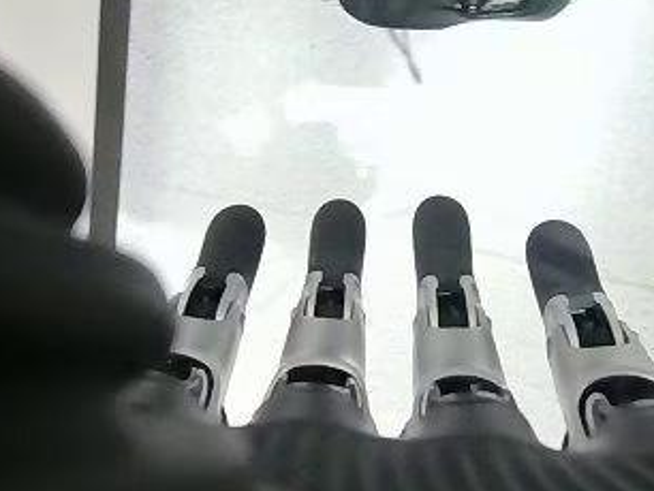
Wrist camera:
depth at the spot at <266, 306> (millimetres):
619
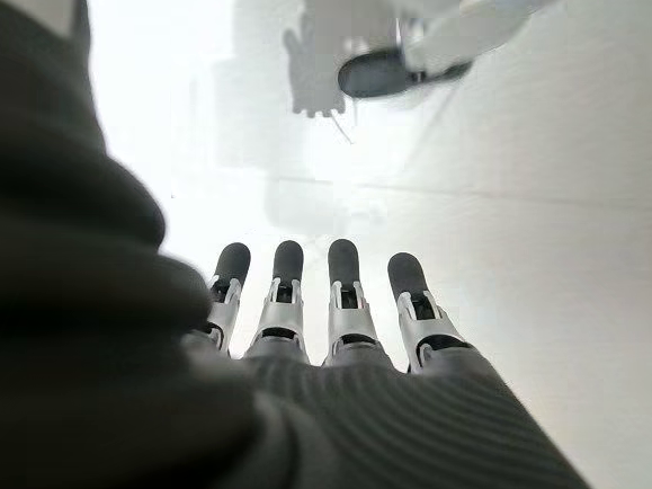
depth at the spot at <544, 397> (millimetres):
644
